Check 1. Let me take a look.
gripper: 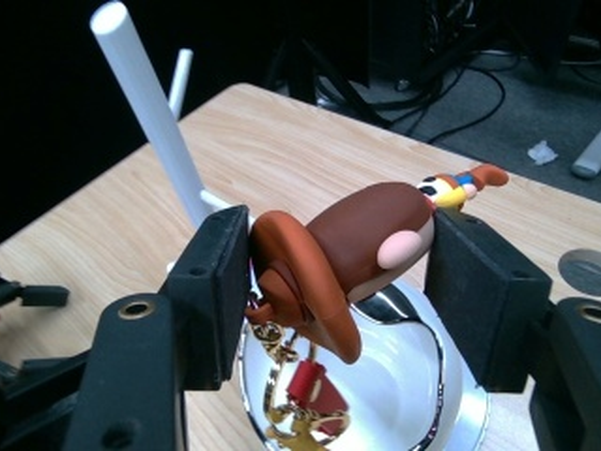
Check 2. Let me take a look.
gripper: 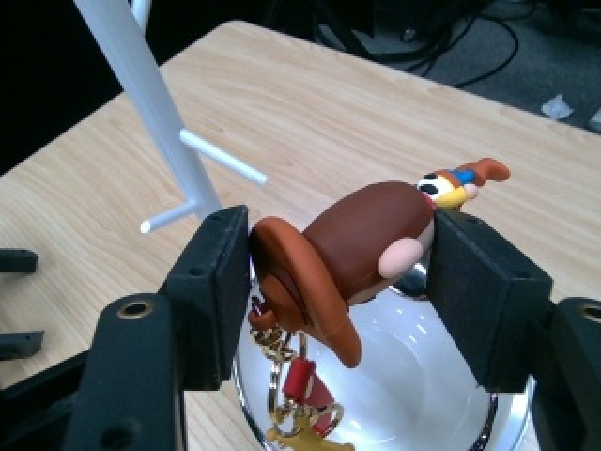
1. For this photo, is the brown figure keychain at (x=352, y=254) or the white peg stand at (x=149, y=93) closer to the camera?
When the brown figure keychain at (x=352, y=254) and the white peg stand at (x=149, y=93) are compared by distance to the camera, the closer is the brown figure keychain.
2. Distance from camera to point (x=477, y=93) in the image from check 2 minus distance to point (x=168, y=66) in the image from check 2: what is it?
Point (x=477, y=93) in the image from check 2 is farther from the camera than point (x=168, y=66) in the image from check 2 by 0.805 m.
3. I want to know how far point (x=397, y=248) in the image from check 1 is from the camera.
The depth of point (x=397, y=248) in the image from check 1 is 0.091 m.
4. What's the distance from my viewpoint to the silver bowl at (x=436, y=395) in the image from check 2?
The camera is separated from the silver bowl at (x=436, y=395) in the image from check 2 by 0.219 m.
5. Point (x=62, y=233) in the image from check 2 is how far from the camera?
Point (x=62, y=233) in the image from check 2 appears at a camera distance of 0.391 m.
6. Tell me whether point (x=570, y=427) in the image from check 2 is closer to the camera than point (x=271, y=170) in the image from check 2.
Yep.
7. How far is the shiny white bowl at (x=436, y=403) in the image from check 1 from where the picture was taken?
From where the picture was taken, the shiny white bowl at (x=436, y=403) in the image from check 1 is about 0.204 m away.
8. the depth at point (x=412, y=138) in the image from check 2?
Measured from the camera, point (x=412, y=138) in the image from check 2 is 0.384 m away.
